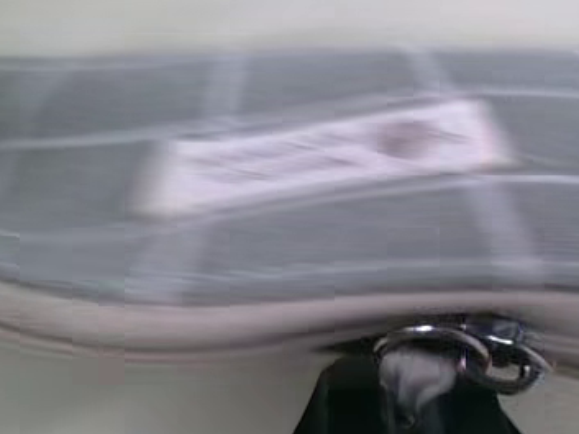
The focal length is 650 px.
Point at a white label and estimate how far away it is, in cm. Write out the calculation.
Pixel: (450, 135)
Endpoints: (151, 181), (496, 129)
Size in pixels = sqrt((496 - 151)^2 + (181 - 129)^2) = 349 px
True size ≈ 5.5 cm
Distance from the camera = focal length * true size / size in pixels = 650 * 5.5 / 349 = 10.2 cm
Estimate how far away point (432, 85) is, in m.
0.122
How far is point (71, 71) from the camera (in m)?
0.153
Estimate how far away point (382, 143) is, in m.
0.101
